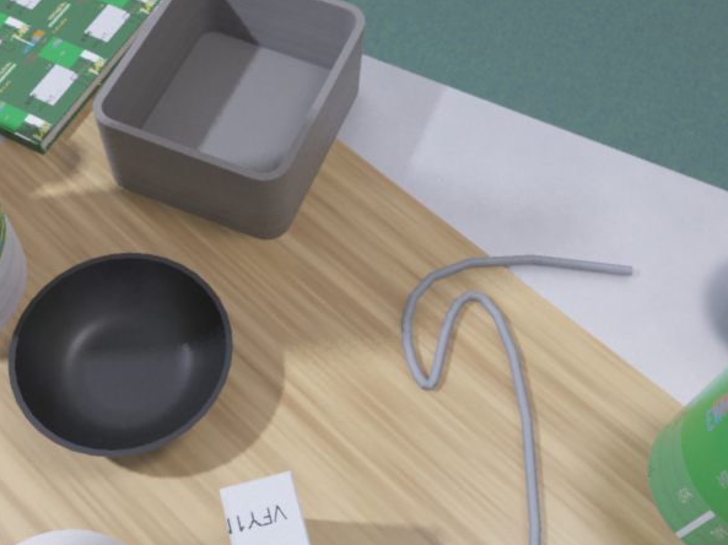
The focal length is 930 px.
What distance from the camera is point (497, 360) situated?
457 millimetres

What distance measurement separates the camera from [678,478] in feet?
1.301

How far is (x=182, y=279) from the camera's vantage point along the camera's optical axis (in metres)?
0.440

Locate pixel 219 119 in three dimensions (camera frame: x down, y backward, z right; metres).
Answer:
(-0.085, -0.513, -0.081)

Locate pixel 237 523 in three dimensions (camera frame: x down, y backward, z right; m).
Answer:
(0.092, -0.339, -0.046)

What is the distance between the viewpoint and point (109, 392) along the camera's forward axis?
0.431 metres

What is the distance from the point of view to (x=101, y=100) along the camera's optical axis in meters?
0.450

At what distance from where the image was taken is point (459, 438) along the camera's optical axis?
436mm

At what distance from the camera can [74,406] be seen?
424mm

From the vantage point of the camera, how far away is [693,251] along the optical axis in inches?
19.50
